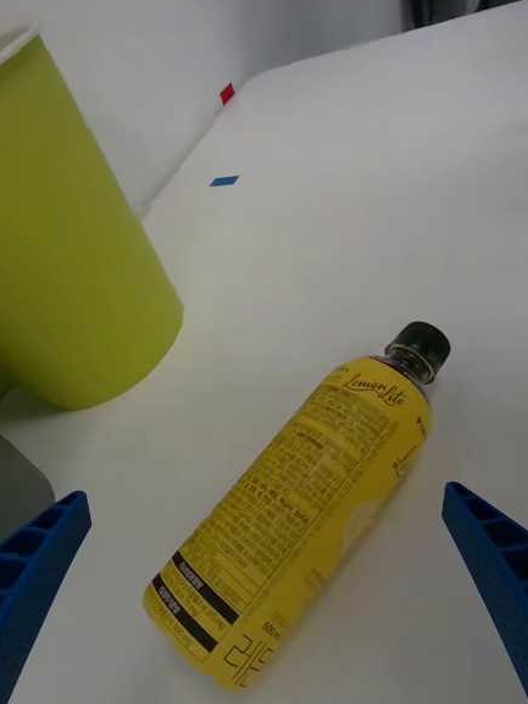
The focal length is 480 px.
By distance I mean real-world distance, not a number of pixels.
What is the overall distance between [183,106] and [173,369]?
443 millimetres

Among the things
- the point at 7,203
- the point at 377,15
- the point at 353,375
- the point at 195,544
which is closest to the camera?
the point at 195,544

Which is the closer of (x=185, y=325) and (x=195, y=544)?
(x=195, y=544)

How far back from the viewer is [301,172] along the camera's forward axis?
1.729 ft

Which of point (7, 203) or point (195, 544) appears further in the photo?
point (7, 203)

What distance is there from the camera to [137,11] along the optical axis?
1.924ft

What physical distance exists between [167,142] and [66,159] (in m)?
0.387

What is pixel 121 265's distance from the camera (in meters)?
0.350

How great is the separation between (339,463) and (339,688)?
3.98 inches

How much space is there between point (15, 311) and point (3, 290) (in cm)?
1.8

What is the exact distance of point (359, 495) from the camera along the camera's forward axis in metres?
0.221

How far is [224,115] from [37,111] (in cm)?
50.9

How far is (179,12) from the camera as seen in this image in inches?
25.55

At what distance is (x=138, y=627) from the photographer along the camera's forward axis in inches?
10.44

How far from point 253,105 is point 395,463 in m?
0.635

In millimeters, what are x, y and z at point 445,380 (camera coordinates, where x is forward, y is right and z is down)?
(294, 112, 17)

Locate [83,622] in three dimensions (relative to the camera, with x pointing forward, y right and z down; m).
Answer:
(0.279, -0.107, 0.161)

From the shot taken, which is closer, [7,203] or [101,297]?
[7,203]

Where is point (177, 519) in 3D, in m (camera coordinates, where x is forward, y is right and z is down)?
(0.302, -0.055, 0.106)

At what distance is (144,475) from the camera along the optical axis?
1.103 feet

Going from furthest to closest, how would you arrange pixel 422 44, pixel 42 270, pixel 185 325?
1. pixel 422 44
2. pixel 185 325
3. pixel 42 270

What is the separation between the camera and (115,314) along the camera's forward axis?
1.168 ft

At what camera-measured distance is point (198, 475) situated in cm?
31.9
